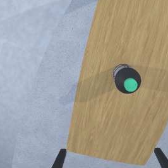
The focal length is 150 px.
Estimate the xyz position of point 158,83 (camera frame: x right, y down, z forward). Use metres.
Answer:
(0.251, -0.007, 0.453)

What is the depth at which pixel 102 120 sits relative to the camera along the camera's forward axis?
0.515 meters

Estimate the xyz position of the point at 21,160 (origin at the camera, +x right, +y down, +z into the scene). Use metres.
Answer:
(-0.338, 0.377, 0.635)

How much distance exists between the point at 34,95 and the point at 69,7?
333mm

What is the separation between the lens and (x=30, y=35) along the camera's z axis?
125.3cm

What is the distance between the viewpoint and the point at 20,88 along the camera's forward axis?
1.396 metres

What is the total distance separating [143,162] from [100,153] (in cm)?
20.5

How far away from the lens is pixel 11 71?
4.475 feet

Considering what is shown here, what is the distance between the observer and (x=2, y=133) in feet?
5.218

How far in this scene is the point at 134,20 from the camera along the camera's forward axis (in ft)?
1.372

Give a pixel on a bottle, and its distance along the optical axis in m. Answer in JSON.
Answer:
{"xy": [126, 76], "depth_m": 0.342}

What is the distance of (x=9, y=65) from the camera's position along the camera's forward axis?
1351mm

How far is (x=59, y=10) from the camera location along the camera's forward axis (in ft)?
3.825
